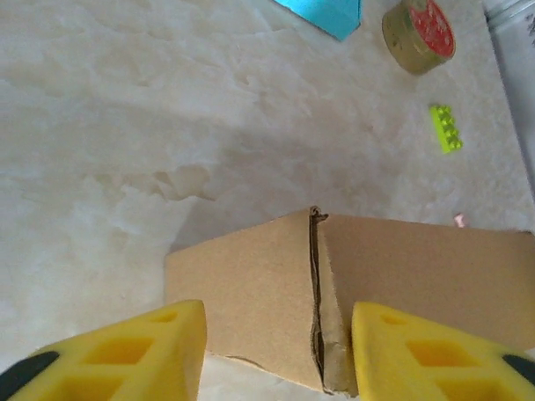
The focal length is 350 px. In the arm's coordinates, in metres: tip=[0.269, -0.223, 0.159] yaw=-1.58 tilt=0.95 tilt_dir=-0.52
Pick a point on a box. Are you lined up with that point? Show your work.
Box: pixel (280, 282)
Spot straight below the gripper: (140, 314)
Error right in the image ≈ 0.014 m
Error up in the image ≈ 0.011 m
Image right, in the arm's axes = (cos(yaw), sin(yaw)) = (cos(-1.58), sin(-1.58)) = (-0.009, -1.000)
Image up, in the arm's axes = (-sin(yaw), cos(yaw)) = (1.000, -0.009)
Move = error right · image right + error up · image up = 0.014 · (-0.009, -1.000) + 0.011 · (1.000, -0.009) = (0.011, -0.014) m
New position = tip + move = (0.269, -0.223) + (0.011, -0.014) = (0.280, -0.237) m
Length of the move = √(0.011² + (-0.014)²) = 0.018 m
Lined up (within 0.02 m)? 0.018 < 0.02, so yes
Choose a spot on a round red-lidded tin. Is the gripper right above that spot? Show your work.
Round red-lidded tin: pixel (417, 29)
Spot straight below the gripper: (140, 314)
Error right in the image ≈ 0.264 m
Error up in the image ≈ 0.321 m
Image right, in the arm's axes = (cos(yaw), sin(yaw)) = (cos(-1.58), sin(-1.58)) = (-0.009, -1.000)
Image up, in the arm's axes = (-sin(yaw), cos(yaw)) = (1.000, -0.009)
Move = error right · image right + error up · image up = 0.264 · (-0.009, -1.000) + 0.321 · (1.000, -0.009) = (0.319, -0.267) m
New position = tip + move = (0.269, -0.223) + (0.319, -0.267) = (0.588, -0.490) m
Length of the move = √(0.319² + (-0.267)²) = 0.416 m
Lined up (within 0.02 m)? 0.416 ≥ 0.02, so no
